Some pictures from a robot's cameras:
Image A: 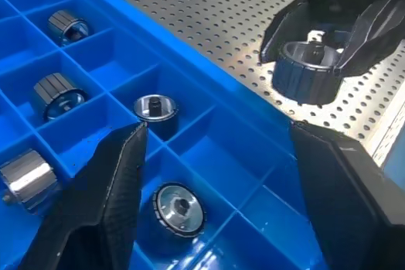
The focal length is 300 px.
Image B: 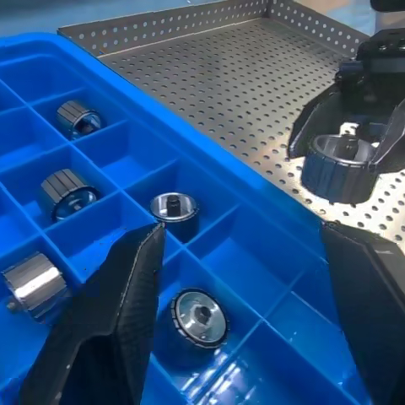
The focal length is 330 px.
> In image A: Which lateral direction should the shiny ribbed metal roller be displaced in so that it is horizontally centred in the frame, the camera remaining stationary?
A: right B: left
A: right
